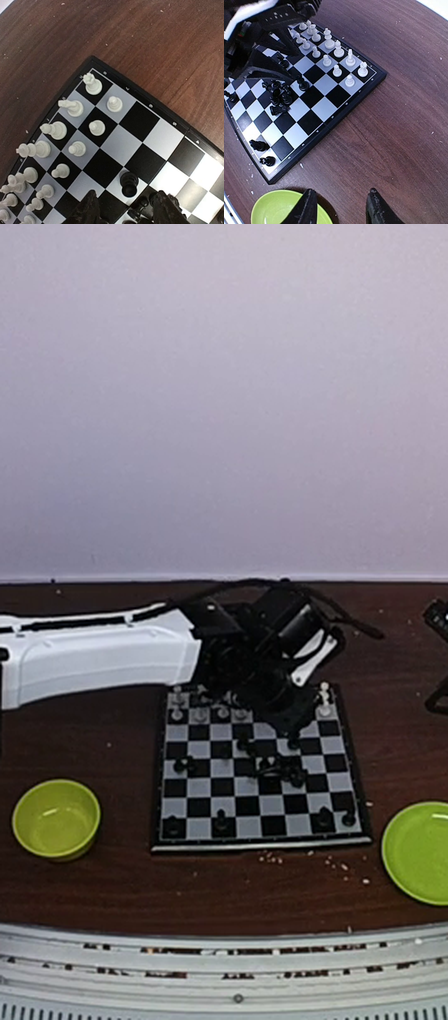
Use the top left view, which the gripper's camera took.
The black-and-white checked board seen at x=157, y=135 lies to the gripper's right.
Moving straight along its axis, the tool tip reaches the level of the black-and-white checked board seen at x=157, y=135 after 7.5 centimetres.
